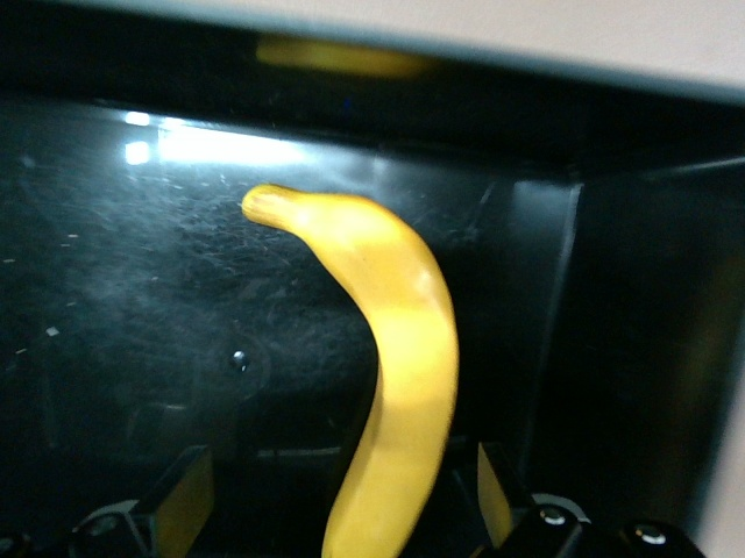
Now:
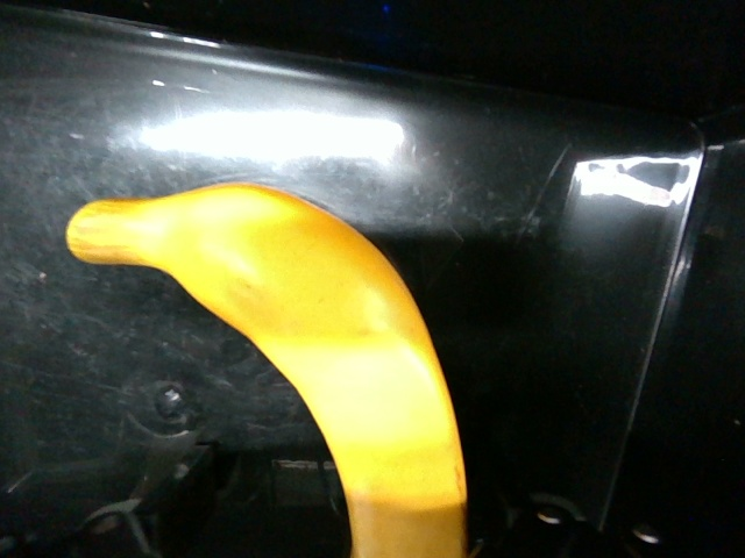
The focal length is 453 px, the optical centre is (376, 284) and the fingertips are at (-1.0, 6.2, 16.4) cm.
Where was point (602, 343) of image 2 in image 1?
[521, 308]
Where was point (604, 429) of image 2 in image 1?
[526, 364]
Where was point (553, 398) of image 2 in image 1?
[491, 346]
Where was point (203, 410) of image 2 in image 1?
[260, 365]
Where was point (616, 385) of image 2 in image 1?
[531, 335]
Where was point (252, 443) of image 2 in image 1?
[293, 386]
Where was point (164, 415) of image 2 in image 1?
[235, 369]
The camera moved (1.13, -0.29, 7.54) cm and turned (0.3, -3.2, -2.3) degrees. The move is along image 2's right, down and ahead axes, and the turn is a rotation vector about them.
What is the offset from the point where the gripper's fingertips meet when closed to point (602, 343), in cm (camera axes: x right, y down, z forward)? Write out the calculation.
Same point in image 1: (521, 308)
Lens distortion: small
With the camera's turn undone = (521, 308) rotated by (-0.3, 3.2, 2.3) degrees = (548, 317)
Disparity in x = 548 - 602 = -54 px
Pixels from centre = 548 - 376 = 172 px
Depth = (focal length × move right - pixels from centre × move ahead) / disparity = (453 × 1.13 - 172 × 7.54) / (-54) = (511.89 - 1296.88) / (-54) = -784.99 / (-54) = 14.5 cm
Right of the camera = (x - centre x) × depth / focal length = (602 - 376) × 14.5 / 453 = 7.2 cm
Down from the camera = (y - centre y) × depth / focal length = (343 - 284) × 14.5 / 453 = 1.9 cm
Offset = (right, down, depth) - fingertips = (7.2, 1.9, 14.5) - (-1.0, 6.2, 16.4) = (8.2, -4.3, -1.9) cm
Between the fingers? no
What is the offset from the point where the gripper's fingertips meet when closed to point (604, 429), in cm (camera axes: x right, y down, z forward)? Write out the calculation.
Same point in image 1: (526, 364)
Lens distortion: small
With the camera's turn undone = (526, 364) rotated by (-0.3, 3.2, 2.3) degrees = (551, 375)
Disparity in y = 375 - 429 = -54 px
Pixels from centre = 375 - 284 = 91 px
Depth = (focal length × move down - pixels from centre × move ahead) / disparity = (453 × (-0.29) - 91 × 7.54) / (-54) = (-131.37 - 686.14) / (-54) = -817.51 / (-54) = 15.1 cm
Right of the camera = (x - centre x) × depth / focal length = (604 - 376) × 15.1 / 453 = 7.6 cm
Down from the camera = (y - centre y) × depth / focal length = (429 - 284) × 15.1 / 453 = 4.8 cm
Offset = (right, down, depth) - fingertips = (7.6, 4.8, 15.1) - (-1.0, 6.2, 16.4) = (8.6, -1.4, -1.3) cm
Between the fingers? no
